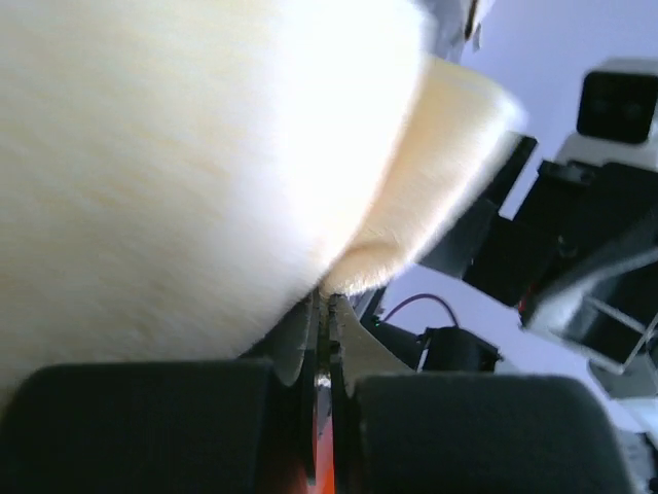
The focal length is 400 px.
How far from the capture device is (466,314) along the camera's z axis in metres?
0.74

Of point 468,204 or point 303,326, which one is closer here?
point 303,326

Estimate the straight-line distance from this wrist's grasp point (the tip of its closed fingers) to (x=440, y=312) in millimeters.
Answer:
664

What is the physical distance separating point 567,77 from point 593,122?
1.393 feet

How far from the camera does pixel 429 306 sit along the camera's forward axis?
77.4 centimetres

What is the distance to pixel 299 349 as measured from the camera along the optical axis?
0.297ft

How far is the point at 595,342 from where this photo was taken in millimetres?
197

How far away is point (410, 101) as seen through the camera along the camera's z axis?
140 millimetres

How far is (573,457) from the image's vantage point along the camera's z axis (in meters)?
0.03

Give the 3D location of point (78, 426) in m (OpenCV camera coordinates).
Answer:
(-0.020, 0.014, 0.031)

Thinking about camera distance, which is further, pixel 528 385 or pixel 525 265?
pixel 525 265

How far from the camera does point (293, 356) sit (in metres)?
0.09

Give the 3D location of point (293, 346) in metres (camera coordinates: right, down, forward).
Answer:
(-0.009, 0.022, 0.092)

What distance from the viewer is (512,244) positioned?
0.25 m

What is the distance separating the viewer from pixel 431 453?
0.124 feet

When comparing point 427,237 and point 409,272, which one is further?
point 409,272

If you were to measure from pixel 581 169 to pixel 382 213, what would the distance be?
0.17m

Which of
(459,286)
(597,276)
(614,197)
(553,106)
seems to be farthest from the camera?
(459,286)

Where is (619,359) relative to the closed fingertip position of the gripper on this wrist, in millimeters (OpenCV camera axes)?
(143, 34, 44)

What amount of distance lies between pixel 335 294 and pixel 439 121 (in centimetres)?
7.1

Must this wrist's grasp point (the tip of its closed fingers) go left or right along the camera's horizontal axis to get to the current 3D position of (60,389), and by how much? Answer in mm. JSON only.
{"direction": "left", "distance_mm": 20}

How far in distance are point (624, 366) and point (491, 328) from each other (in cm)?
55.5

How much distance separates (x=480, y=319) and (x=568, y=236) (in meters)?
0.54

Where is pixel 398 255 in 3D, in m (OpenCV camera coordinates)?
(0.025, 0.002, 0.148)

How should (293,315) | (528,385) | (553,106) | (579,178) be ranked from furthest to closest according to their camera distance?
(553,106) > (579,178) > (293,315) > (528,385)

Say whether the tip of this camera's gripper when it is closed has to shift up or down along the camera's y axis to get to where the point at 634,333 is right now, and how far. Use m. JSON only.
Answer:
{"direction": "down", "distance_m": 0.021}

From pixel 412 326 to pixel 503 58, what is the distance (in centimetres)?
49.2
